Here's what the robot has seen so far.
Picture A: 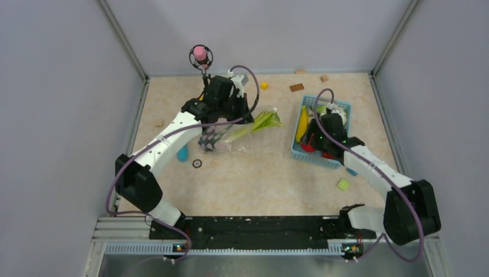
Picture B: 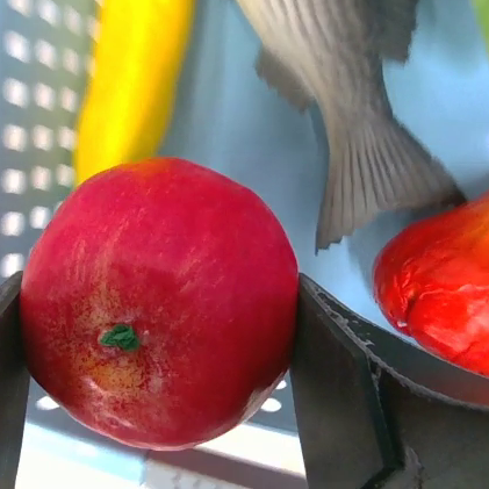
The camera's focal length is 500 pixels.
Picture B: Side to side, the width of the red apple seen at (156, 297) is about 2.6 inches.
